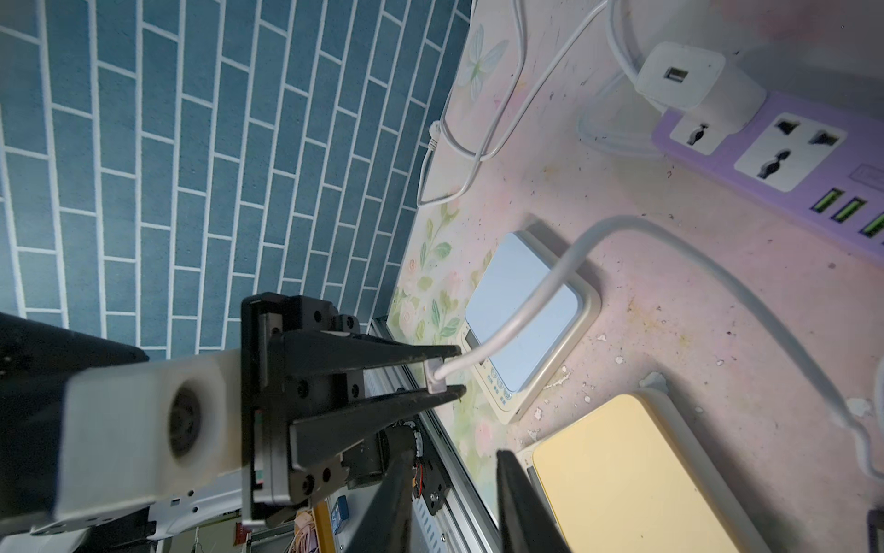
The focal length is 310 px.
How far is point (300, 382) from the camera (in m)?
0.135
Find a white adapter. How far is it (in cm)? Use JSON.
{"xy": [689, 79], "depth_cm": 17.3}
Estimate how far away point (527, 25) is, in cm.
40.5
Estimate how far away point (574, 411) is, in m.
0.305
